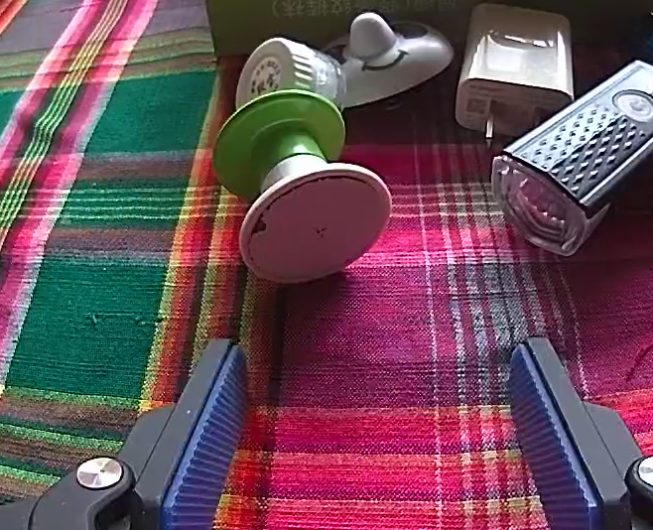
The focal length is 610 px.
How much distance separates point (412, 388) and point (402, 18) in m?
0.12

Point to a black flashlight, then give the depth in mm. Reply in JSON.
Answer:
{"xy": [597, 144], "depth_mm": 134}

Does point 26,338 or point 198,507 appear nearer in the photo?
point 198,507

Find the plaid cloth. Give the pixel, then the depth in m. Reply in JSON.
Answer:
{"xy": [2, 218], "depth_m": 0.164}

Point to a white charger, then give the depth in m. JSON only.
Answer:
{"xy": [515, 69], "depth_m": 0.157}

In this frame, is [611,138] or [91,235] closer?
[611,138]

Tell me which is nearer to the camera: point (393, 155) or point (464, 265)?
point (464, 265)

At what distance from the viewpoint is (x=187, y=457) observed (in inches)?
3.41

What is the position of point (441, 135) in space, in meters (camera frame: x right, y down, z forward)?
(0.033, -0.037, 0.170)

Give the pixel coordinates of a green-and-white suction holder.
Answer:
(295, 159)

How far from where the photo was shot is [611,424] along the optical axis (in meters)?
0.09

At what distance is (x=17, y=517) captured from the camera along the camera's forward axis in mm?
74

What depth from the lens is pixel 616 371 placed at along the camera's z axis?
12.3cm

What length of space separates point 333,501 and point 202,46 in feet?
0.52

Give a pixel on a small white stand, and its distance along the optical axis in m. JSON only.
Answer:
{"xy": [389, 50], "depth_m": 0.162}

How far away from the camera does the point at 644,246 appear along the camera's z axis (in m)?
0.14

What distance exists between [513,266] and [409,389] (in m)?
0.04

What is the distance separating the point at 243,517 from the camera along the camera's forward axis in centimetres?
11.2

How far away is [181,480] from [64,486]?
0.02m

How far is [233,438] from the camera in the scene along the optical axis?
111mm

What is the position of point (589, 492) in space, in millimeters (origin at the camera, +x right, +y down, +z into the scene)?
(34, 31, 72)

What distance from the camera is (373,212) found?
5.19 inches
